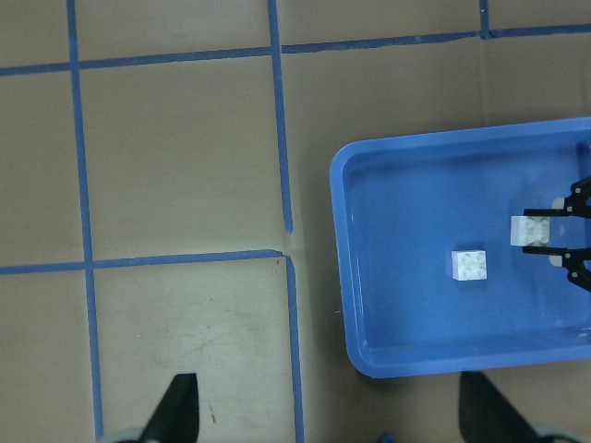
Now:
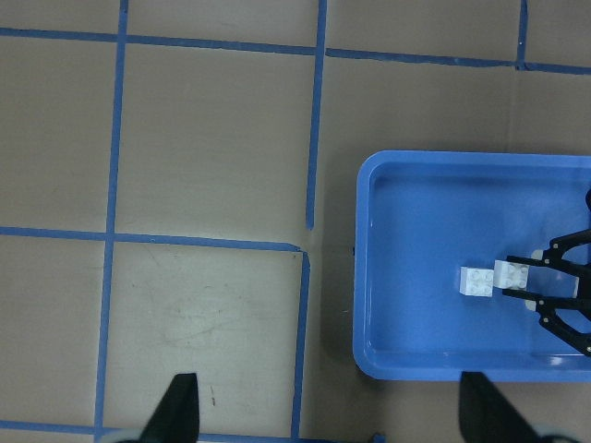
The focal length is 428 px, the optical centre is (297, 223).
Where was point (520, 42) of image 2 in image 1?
[482, 10]
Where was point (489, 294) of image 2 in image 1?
[484, 277]
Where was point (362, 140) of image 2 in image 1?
[331, 134]
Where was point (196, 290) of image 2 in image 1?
[181, 308]
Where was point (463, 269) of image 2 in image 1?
[453, 254]
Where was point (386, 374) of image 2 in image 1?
[384, 372]
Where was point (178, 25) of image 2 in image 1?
[130, 43]
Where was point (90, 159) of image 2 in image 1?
[60, 189]
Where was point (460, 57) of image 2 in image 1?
[421, 35]
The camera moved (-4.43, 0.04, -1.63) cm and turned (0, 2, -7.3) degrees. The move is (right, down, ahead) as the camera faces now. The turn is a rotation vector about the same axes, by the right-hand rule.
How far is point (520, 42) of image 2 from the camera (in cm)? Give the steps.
Same point in image 1: (482, 10)
Lens distortion: small
Without the rotation = (482, 10) rotated by (0, -2, 7.3) degrees = (490, 37)
Shift in x = 490 - 520 = -30 px
Pixels from centre = 490 - 297 = 193 px
Depth = (focal length · move right - pixels from centre · move ahead) / shift = (428 · (-4.43) - 193 · (-1.63)) / (-30) = (-1896.04 - (-314.59)) / (-30) = -1581.45 / (-30) = 52.7 cm
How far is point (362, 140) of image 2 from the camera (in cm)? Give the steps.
Same point in image 1: (331, 134)
Lens distortion: small
Without the rotation = (331, 134) rotated by (0, -2, 7.3) degrees = (327, 138)
Shift in x = 327 - 362 = -35 px
Pixels from centre = 327 - 297 = 30 px
Depth = (focal length · move right - pixels from centre · move ahead) / shift = (428 · (-4.43) - 30 · (-1.63)) / (-35) = (-1896.04 - (-48.9)) / (-35) = -1847.14 / (-35) = 52.8 cm
